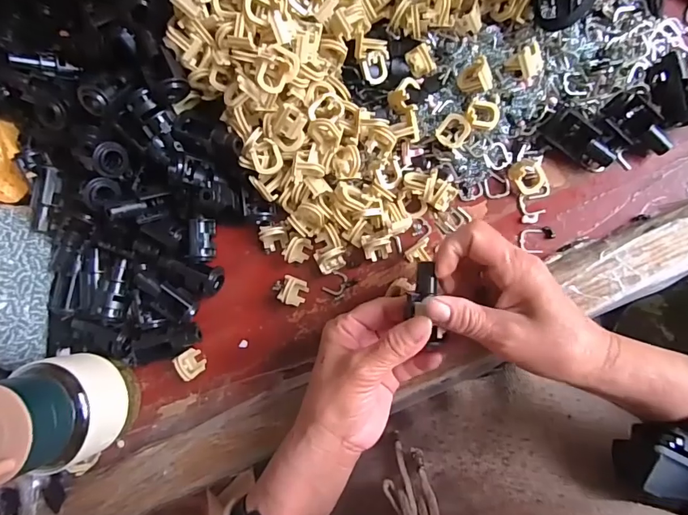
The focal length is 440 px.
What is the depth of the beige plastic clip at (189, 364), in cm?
35.3
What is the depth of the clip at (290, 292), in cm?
35.0
